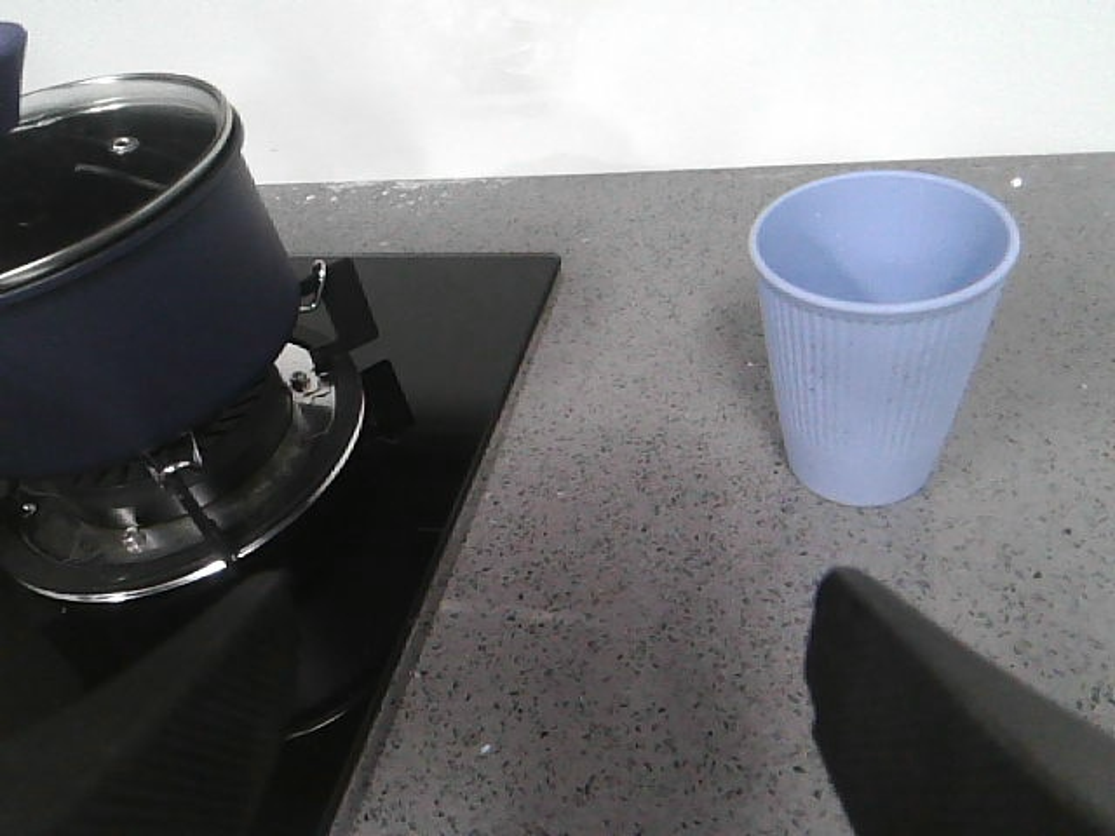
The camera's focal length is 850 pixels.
- Which horizontal direction does the pot seen at (148, 283) take toward the light blue ribbed cup in this image, right or left?
- Right
- Is the light blue ribbed cup slimmer than 100 mm?
- Yep
